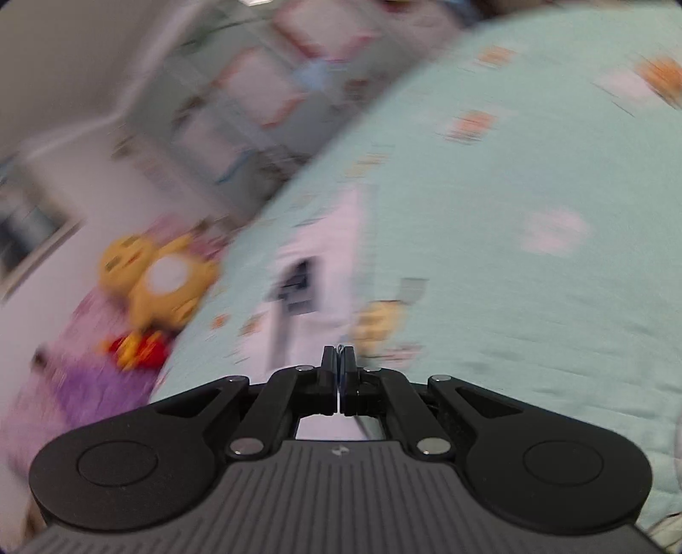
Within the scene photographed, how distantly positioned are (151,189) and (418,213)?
2380mm

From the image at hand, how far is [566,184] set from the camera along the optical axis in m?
0.21

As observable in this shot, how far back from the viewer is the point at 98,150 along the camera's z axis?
177.0 cm

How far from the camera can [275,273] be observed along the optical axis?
69.0 centimetres

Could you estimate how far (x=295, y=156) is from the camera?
2.37 meters

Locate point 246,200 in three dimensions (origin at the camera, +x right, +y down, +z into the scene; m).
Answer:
(-0.830, -0.675, 2.614)

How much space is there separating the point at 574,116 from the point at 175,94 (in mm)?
2760

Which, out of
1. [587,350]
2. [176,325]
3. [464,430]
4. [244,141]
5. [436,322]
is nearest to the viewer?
[464,430]

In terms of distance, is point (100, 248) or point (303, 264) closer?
point (303, 264)

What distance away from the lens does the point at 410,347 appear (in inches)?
9.66

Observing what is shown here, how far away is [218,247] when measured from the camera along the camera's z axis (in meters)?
2.06

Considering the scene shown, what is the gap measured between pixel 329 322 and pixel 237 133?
7.862 ft

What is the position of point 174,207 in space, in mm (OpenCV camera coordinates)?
(-1304, -549, 2180)

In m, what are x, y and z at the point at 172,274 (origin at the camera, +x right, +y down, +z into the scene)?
(-0.788, -0.017, 1.332)

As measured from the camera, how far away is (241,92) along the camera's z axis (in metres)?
2.06

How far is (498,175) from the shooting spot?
0.30m

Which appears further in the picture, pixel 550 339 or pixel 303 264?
pixel 303 264

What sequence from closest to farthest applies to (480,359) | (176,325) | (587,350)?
(587,350)
(480,359)
(176,325)

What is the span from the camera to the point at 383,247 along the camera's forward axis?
38.8 cm

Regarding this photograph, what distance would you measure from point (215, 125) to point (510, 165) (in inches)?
99.64

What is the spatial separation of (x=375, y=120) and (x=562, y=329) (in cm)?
104.8

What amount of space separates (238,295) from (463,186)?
666 millimetres

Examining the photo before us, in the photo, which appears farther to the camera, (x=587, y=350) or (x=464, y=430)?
(x=587, y=350)
